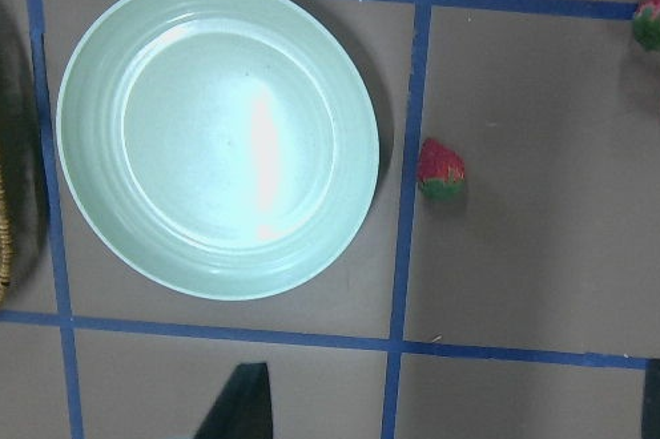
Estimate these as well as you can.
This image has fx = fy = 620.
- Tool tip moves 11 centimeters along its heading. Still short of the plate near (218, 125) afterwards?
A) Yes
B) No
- A
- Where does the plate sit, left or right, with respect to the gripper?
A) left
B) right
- A
